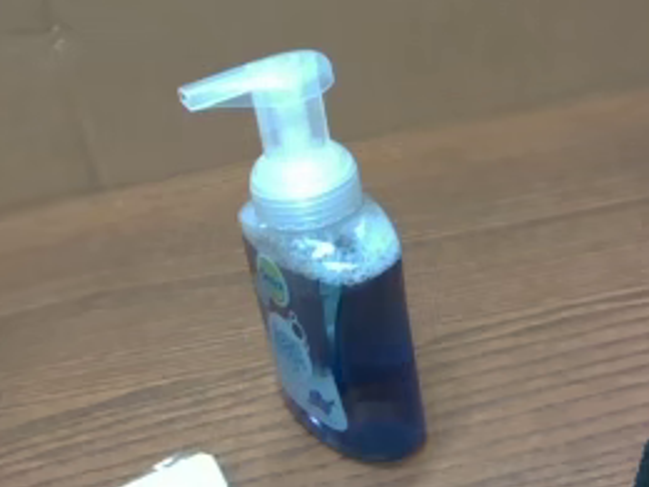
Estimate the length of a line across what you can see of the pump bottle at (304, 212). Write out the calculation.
Real size: about 16.9 cm
Edges: (253, 64), (389, 458)
Apparent size = sqrt((389 - 253)^2 + (458 - 64)^2) = 417 px
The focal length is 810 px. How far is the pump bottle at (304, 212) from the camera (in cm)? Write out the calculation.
Depth = focal length * real size / apparent size = 810 * 16.9 / 417 = 32.8 cm
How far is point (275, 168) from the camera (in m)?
0.31
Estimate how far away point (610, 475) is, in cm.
30.7
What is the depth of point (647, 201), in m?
0.47
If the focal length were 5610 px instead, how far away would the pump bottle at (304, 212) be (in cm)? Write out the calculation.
Depth = focal length * real size / apparent size = 5610 * 16.9 / 417 = 227.4 cm
